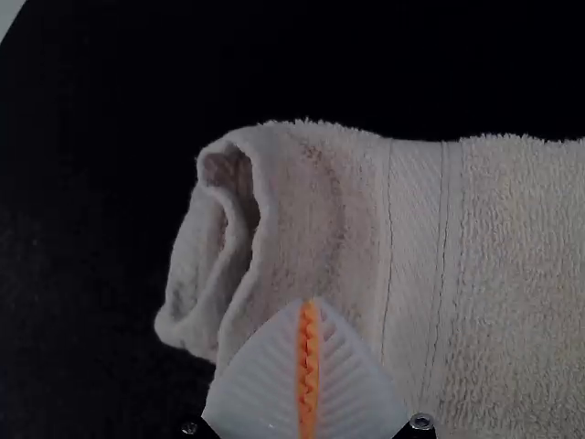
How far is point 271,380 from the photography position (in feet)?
0.367

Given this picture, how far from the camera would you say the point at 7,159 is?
31.5cm

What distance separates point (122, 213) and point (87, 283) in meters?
0.043

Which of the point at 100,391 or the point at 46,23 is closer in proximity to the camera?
the point at 100,391

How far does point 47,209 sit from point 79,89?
0.086 meters

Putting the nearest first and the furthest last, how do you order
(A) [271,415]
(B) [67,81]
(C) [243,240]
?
(A) [271,415]
(C) [243,240]
(B) [67,81]

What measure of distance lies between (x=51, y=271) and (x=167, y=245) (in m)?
0.089

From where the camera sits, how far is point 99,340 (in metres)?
0.238

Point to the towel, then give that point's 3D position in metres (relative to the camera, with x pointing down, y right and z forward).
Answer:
(196,284), at (0.020, -0.036, 0.176)

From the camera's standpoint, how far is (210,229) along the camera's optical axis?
0.174 metres

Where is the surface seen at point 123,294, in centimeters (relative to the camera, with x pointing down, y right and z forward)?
(3.3, -8.8, 23.9)

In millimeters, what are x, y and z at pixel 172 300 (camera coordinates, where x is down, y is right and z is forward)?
(26, -47, 180)

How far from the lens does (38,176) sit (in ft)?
0.956

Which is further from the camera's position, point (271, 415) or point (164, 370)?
point (164, 370)

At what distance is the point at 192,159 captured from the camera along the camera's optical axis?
9.62 inches

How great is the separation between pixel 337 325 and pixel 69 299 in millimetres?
190

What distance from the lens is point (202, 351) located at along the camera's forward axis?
173 millimetres

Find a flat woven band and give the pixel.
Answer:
[416, 265]

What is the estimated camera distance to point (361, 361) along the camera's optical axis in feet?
0.376
